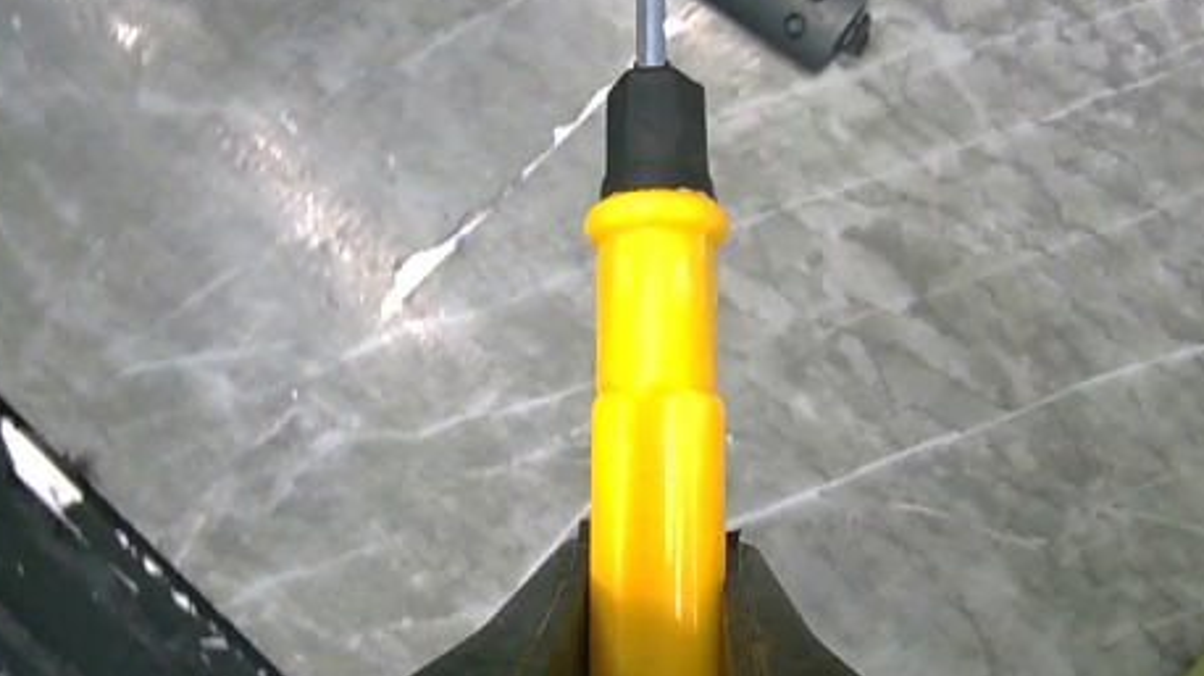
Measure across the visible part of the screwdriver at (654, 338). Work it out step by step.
True span ≈ 1.5 cm
Endpoints: (598, 338), (716, 338)
Span in the image = 716 − 598 = 118 px
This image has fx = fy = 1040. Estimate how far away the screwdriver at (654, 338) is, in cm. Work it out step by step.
Distance = focal length × true span / span in the image = 1040 × 1.5 / 118 = 13.2 cm
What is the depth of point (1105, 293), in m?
0.29
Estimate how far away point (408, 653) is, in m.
0.31
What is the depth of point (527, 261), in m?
0.29
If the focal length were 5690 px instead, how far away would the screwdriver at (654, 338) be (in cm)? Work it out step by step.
Distance = focal length × true span / span in the image = 5690 × 1.5 / 118 = 72.3 cm
